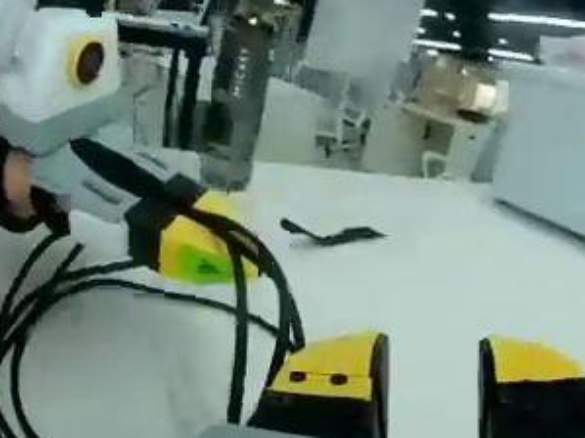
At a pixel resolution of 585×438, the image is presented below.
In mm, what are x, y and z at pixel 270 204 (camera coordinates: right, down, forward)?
(-26, -17, 510)

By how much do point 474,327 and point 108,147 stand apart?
29.4 cm

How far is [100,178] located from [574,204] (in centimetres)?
68.1

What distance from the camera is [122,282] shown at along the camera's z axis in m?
0.283

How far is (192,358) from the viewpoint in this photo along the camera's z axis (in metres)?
0.232

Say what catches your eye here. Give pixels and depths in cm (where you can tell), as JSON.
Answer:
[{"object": "cable coil", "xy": [34, 352]}, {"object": "small black Velcro strap", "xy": [335, 239], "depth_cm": 43.9}]

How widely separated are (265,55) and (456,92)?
421.7 cm

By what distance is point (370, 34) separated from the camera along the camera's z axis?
4609 millimetres

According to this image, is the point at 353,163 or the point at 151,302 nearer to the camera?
the point at 151,302

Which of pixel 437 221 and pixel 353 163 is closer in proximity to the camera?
pixel 437 221

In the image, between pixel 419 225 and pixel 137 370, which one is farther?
pixel 419 225

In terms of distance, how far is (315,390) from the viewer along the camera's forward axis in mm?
84

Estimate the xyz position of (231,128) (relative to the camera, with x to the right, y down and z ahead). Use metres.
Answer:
(-0.076, -0.104, 0.487)

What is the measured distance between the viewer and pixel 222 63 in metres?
0.464

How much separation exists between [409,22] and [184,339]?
529.0 cm

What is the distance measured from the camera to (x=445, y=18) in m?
4.871

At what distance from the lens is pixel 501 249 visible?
1.620ft

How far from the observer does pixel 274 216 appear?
47.7 cm
